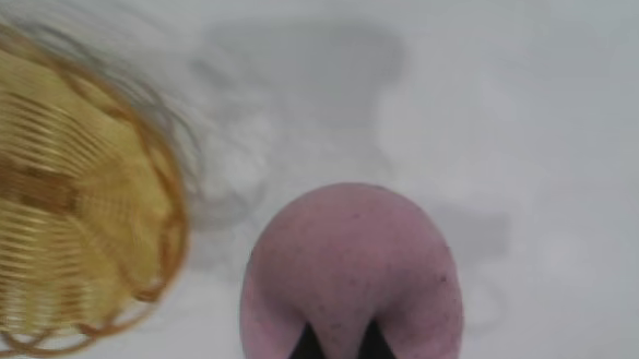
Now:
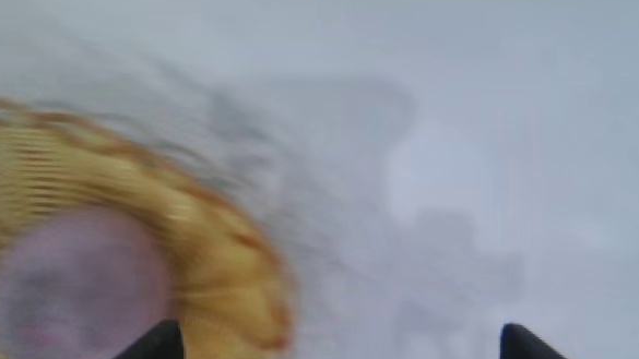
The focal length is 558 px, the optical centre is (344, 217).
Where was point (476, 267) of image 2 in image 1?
[402, 143]
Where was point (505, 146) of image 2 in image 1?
[423, 15]
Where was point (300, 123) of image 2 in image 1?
[209, 2]
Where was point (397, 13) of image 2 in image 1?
out of view
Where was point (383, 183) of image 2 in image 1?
[301, 62]
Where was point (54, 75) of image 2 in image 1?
out of view
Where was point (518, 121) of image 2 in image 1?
out of view
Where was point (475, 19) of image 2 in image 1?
out of view
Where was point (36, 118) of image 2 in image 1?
out of view
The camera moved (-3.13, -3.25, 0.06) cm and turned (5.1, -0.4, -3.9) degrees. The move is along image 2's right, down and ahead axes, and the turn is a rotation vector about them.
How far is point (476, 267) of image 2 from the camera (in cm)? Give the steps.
Same point in image 1: (402, 143)
Lens distortion: small
With the camera's turn undone = (402, 143) rotated by (-5.1, 0.4, 3.9) degrees = (409, 197)
Parallax in y = 197 - 267 = -70 px
Pixels from centre = 197 - 217 = -20 px
Depth = (focal length × move down - pixels from centre × move ahead) / parallax = (558 × (-3.25) - (-20) × 0.06) / (-70) = (-1813.5 - (-1.2)) / (-70) = -1812.3 / (-70) = 25.9 cm
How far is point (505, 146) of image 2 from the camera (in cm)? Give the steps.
Same point in image 1: (423, 15)
Lens distortion: small
With the camera's turn undone = (423, 15) rotated by (-5.1, 0.4, 3.9) degrees = (436, 75)
Parallax in y = 75 - 146 = -71 px
Pixels from centre = 75 - 217 = -142 px
Depth = (focal length × move down - pixels from centre × move ahead) / parallax = (558 × (-3.25) - (-142) × 0.06) / (-71) = (-1813.5 - (-8.52)) / (-71) = -1804.98 / (-71) = 25.4 cm
